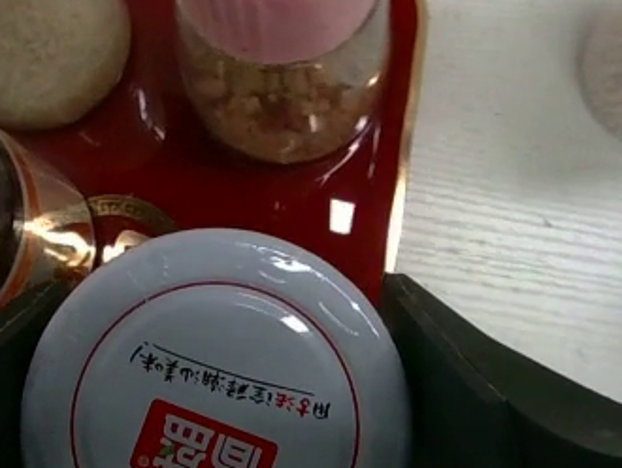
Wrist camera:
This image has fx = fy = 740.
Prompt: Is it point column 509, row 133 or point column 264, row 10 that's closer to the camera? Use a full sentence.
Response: From the camera's viewpoint, the closer of point column 509, row 133 and point column 264, row 10 is point column 264, row 10.

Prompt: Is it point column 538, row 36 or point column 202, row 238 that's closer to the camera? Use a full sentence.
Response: From the camera's viewpoint, the closer of point column 538, row 36 and point column 202, row 238 is point column 202, row 238.

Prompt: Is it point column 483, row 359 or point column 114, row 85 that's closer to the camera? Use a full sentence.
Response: From the camera's viewpoint, the closer of point column 483, row 359 and point column 114, row 85 is point column 483, row 359.

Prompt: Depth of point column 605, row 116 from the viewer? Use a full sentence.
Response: The distance between the lens and point column 605, row 116 is 24cm.

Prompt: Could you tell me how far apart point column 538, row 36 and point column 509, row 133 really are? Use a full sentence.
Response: Point column 509, row 133 lies at a distance from point column 538, row 36 of about 3cm.

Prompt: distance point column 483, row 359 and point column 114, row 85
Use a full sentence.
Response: Between point column 483, row 359 and point column 114, row 85, the distance is 17cm.

